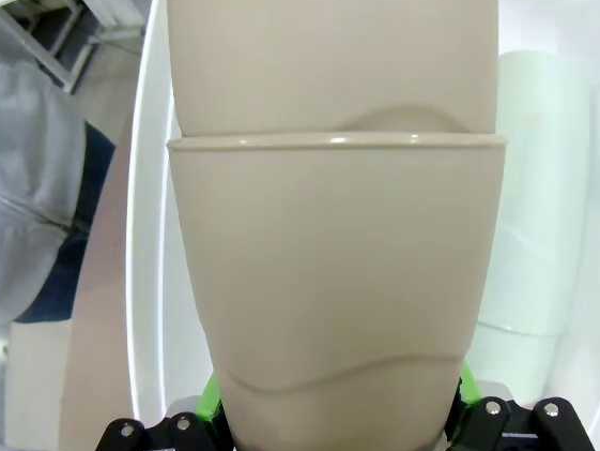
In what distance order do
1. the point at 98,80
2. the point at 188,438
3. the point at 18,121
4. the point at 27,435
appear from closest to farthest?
the point at 188,438 < the point at 18,121 < the point at 27,435 < the point at 98,80

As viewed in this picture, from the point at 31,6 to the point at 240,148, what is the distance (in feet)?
9.480

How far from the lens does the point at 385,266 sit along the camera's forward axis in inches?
2.50

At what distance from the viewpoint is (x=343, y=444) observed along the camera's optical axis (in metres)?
0.080

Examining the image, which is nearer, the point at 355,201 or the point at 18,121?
the point at 355,201

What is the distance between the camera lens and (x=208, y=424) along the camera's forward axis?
0.095 metres

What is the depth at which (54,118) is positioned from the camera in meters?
0.428

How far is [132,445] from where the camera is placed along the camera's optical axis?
81 mm

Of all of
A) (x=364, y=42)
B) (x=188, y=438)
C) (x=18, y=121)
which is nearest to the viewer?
(x=364, y=42)

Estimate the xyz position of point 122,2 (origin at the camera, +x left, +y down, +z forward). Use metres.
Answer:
(0.916, -1.162, 1.635)

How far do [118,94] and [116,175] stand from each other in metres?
1.437

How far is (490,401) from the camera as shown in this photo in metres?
0.093

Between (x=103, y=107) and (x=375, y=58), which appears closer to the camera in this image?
(x=375, y=58)

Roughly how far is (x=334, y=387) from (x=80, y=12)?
266.1 cm

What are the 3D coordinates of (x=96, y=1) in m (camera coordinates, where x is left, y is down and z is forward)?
(1.074, -1.199, 1.622)

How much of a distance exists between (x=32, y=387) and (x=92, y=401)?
1.418 m

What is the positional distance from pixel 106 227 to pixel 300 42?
45.6 centimetres

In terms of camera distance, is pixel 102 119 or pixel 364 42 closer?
pixel 364 42

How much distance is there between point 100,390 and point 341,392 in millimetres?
424

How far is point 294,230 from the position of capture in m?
0.061

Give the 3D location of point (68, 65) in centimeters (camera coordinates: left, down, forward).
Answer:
(130.1, -91.3, 179.5)

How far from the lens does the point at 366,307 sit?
2.61 inches

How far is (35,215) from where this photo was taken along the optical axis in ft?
1.329
